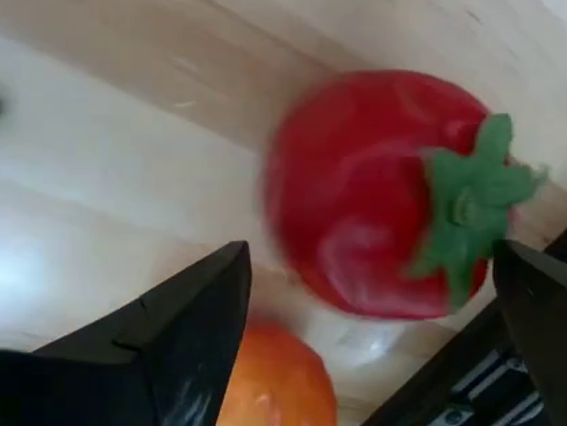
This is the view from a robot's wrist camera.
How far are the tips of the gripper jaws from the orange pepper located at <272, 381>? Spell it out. Seventy-four millimetres
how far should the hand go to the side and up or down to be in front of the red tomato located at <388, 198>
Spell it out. Right two millimetres / up nineteen millimetres
